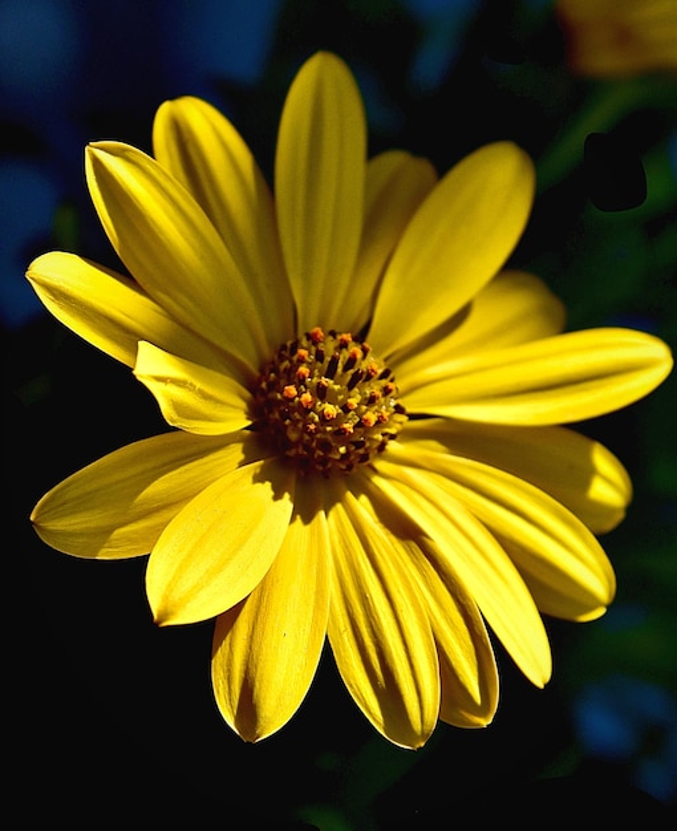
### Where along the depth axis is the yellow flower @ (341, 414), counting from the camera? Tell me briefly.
It's about 5.5 inches away.

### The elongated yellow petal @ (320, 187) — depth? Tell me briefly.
That's 5.4 inches.

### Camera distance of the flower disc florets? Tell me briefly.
Around 5.6 inches.

